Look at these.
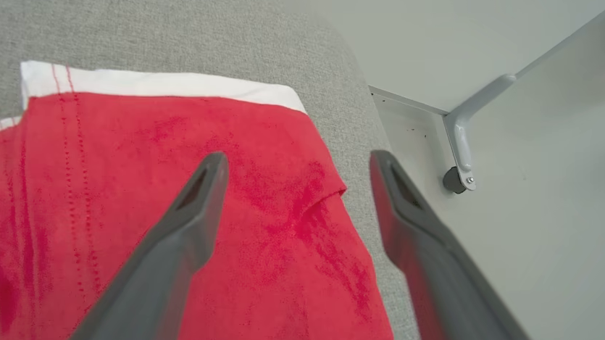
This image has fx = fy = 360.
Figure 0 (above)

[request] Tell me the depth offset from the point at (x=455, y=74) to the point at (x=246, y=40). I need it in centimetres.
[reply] -62.4 cm
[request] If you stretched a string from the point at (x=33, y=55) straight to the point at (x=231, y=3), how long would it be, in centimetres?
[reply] 15.3 cm
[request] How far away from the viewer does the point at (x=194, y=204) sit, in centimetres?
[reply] 8.5 cm
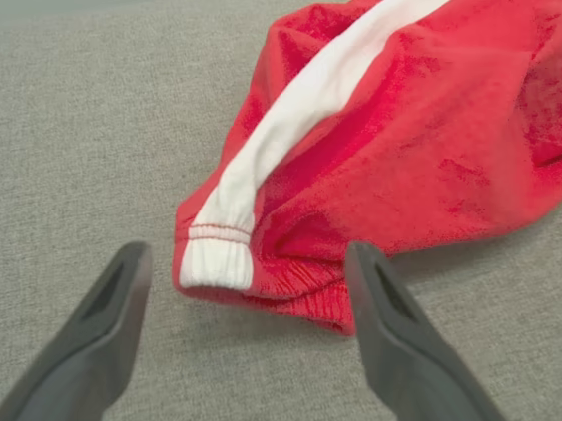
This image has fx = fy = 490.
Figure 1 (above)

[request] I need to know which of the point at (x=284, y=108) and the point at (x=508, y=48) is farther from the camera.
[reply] the point at (x=508, y=48)
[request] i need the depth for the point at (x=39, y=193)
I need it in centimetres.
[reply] 23.0 cm
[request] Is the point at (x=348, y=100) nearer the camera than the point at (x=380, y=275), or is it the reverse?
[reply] the point at (x=380, y=275)
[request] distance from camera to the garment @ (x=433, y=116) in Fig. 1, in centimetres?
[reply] 18.3 cm
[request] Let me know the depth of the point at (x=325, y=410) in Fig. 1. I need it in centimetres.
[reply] 17.4 cm
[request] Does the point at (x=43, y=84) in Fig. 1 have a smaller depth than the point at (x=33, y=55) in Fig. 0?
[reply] no
